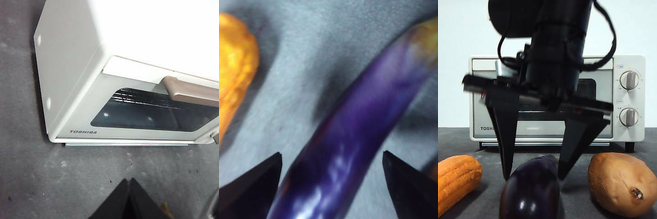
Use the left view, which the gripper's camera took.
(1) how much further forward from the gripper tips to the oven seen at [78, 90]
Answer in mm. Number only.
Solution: 149
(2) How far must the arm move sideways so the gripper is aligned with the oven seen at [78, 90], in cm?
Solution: 5.5 to the left
